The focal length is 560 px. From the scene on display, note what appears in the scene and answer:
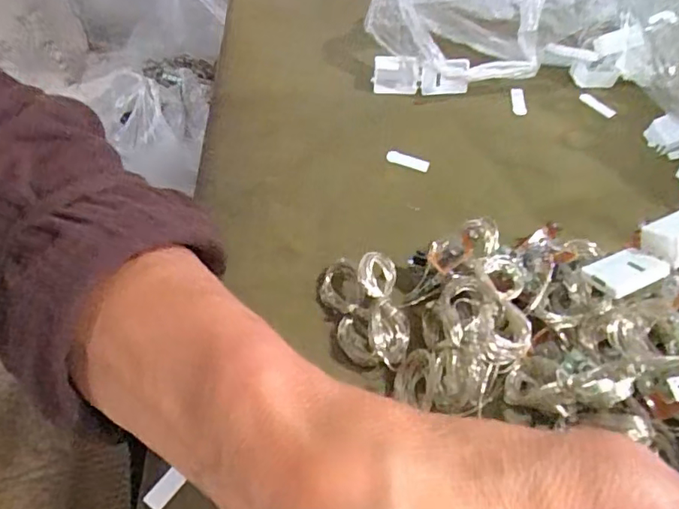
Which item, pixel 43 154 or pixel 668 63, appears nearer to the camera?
pixel 43 154

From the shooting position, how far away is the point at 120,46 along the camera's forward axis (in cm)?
130.2

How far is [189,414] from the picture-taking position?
0.143 metres

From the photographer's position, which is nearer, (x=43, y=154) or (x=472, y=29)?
(x=43, y=154)

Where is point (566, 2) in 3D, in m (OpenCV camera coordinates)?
(0.143, -0.159, 0.342)

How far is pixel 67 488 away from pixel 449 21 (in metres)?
0.357

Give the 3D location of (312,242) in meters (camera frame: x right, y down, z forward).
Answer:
(-0.012, -0.006, 0.265)

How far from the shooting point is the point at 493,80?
313 mm

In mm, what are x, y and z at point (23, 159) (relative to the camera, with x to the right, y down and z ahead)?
(-119, -36, 216)

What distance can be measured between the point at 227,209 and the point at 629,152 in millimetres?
220

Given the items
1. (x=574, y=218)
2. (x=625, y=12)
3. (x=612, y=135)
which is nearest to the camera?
(x=574, y=218)

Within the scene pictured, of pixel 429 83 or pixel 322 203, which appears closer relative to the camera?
pixel 322 203

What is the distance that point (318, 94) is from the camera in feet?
1.074

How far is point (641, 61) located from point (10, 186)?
0.327m

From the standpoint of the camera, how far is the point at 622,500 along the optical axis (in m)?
0.108

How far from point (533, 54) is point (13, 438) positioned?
1.217ft

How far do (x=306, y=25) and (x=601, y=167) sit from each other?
20.2 cm

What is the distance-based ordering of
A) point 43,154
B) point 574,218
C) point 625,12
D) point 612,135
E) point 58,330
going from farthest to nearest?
point 625,12 → point 612,135 → point 574,218 → point 43,154 → point 58,330

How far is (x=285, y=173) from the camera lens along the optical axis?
288mm

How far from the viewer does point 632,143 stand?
304 millimetres

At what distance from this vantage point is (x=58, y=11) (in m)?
1.230

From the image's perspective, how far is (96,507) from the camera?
0.347 m

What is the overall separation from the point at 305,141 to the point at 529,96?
0.135 m
